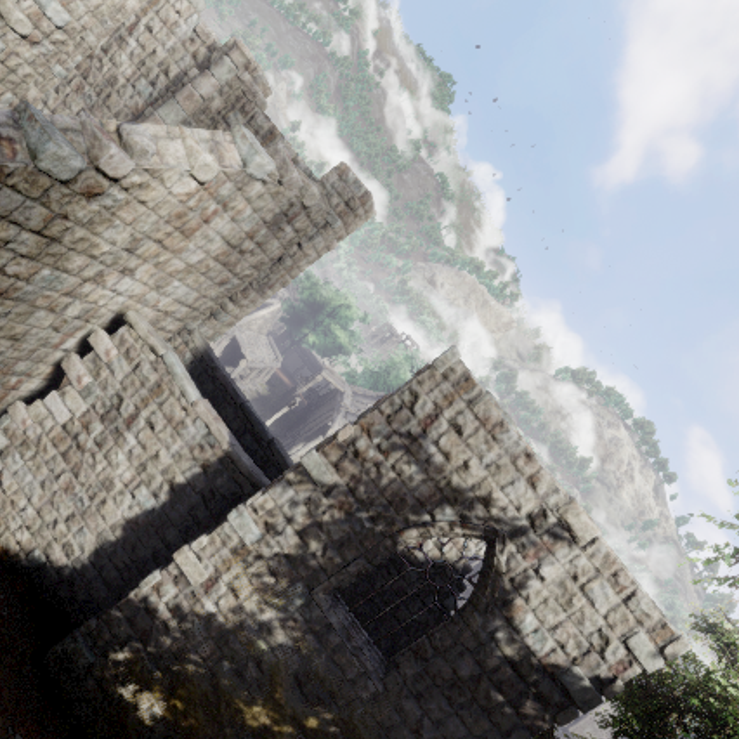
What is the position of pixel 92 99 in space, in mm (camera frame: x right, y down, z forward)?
(-8408, -8082, 16599)

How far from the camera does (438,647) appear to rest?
30.6 feet

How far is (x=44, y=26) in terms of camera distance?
15.6 metres

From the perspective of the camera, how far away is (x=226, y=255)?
13.2 m

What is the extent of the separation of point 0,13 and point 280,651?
58.2 ft

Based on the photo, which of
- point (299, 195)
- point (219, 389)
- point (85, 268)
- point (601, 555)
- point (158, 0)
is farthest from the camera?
point (158, 0)

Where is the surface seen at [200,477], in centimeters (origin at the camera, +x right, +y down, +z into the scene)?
(-359, 230, 1120)

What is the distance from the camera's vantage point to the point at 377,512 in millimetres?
9611

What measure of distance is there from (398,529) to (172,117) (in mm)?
13073

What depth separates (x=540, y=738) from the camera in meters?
12.4

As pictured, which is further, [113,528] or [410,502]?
[113,528]

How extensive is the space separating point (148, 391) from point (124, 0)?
41.3 feet

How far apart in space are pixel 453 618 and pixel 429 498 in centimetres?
213

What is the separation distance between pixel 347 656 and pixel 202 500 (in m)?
4.26

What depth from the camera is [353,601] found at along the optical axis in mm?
14926

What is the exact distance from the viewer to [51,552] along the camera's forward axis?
11.3 m

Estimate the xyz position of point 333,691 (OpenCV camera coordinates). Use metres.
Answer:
(-0.65, 5.72, 9.39)

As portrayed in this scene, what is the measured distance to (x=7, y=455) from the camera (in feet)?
38.1

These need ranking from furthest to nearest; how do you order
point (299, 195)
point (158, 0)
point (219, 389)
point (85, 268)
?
point (158, 0) → point (219, 389) → point (299, 195) → point (85, 268)

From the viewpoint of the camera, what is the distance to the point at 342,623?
9.47 m

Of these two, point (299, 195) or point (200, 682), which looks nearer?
point (200, 682)

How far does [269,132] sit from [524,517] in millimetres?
12377
